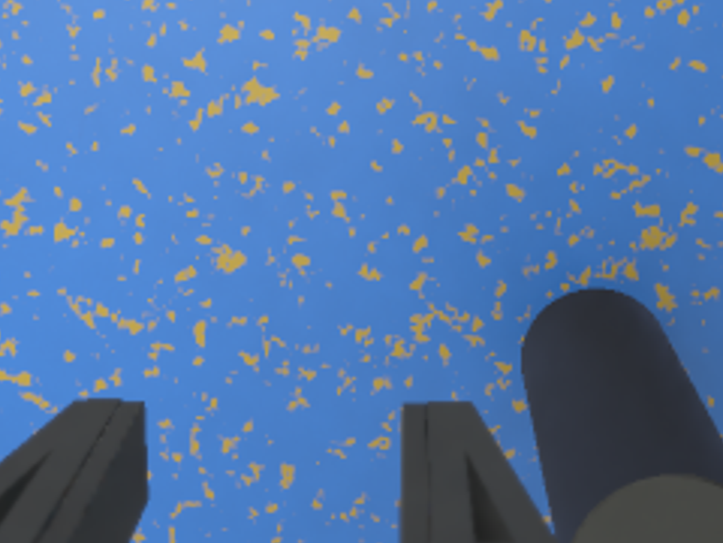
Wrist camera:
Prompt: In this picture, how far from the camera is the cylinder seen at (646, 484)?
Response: About 14.5 centimeters.

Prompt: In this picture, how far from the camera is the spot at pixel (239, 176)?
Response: About 20.9 centimeters.

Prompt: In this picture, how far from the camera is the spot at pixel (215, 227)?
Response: About 21.2 centimeters.

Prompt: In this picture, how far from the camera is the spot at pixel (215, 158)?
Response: About 20.9 centimeters.

